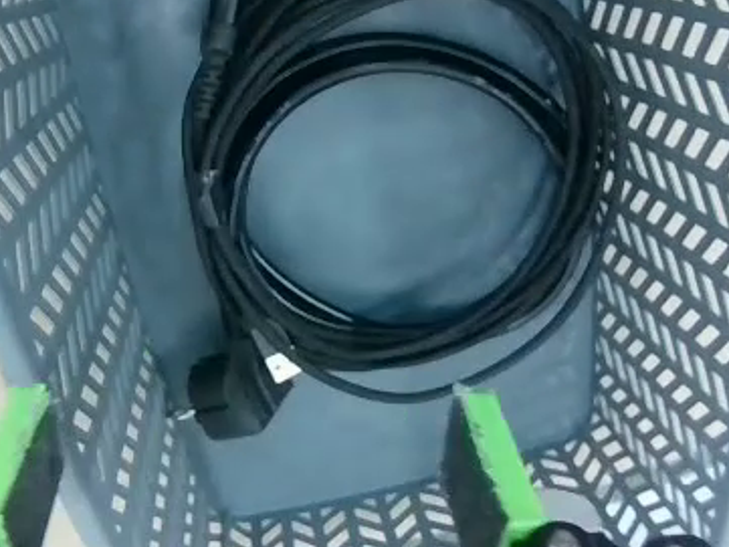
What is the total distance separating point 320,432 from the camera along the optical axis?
344 mm

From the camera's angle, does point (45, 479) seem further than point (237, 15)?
No

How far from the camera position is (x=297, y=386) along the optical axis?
0.330 m

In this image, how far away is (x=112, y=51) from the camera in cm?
25.0

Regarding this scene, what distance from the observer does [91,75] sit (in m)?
0.252

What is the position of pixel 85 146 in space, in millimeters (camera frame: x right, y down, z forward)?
(-103, -46, 255)

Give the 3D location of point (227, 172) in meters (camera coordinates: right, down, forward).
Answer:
(-0.050, -0.037, 0.264)

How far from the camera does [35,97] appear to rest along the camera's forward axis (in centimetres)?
20.6

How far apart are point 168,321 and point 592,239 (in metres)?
0.187

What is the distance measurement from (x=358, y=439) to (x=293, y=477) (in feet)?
0.124

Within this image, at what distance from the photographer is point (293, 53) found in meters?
0.235

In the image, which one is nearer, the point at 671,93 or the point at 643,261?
the point at 671,93

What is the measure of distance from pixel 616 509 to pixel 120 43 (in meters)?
0.299

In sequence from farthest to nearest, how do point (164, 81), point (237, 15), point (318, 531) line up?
point (318, 531)
point (164, 81)
point (237, 15)

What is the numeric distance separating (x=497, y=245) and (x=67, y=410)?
0.638 ft

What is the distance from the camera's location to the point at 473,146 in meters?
0.294

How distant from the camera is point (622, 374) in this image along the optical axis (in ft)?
1.064

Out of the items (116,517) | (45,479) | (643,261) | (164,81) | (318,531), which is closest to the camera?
(45,479)

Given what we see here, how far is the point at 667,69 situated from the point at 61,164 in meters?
0.207

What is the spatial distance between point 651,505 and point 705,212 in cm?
15.0

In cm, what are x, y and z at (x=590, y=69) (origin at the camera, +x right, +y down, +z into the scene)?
(8.8, -7.7, 26.8)

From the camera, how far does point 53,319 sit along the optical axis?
196 mm

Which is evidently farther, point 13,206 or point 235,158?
point 235,158
